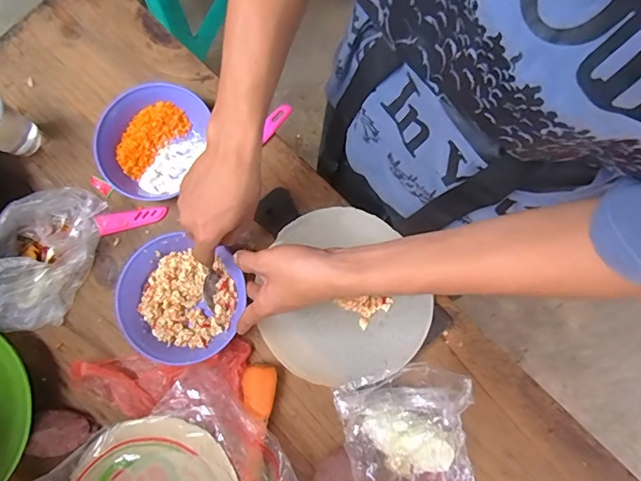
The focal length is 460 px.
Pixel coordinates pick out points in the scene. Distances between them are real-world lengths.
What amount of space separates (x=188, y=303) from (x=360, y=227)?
22.8 centimetres

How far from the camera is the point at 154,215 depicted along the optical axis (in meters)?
0.590

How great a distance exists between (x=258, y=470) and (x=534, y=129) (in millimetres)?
446

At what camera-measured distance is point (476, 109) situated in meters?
0.274

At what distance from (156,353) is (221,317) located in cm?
8.4

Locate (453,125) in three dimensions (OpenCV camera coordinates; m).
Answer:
(0.104, -0.090, 0.372)

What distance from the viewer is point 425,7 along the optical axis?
0.281 m

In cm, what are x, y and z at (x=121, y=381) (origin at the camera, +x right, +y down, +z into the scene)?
(-24.0, 17.0, 54.4)

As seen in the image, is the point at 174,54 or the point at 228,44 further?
the point at 174,54

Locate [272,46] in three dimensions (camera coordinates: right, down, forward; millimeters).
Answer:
(-41, -164, 390)

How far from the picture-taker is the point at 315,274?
392mm

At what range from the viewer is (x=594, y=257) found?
1.058 feet

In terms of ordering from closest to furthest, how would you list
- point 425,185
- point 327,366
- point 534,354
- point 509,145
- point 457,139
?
1. point 509,145
2. point 457,139
3. point 425,185
4. point 327,366
5. point 534,354

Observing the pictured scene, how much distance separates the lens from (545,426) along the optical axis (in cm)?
55.7

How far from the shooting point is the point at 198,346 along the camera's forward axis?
21.23 inches

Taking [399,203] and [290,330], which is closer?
[399,203]

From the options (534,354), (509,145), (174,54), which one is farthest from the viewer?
(534,354)

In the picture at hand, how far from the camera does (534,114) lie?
24.3 centimetres

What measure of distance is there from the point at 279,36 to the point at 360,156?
155mm

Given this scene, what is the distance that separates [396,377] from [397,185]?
0.648 feet

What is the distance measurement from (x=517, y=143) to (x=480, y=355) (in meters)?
0.358

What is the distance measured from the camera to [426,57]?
0.302 metres

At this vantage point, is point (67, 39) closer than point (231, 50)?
No
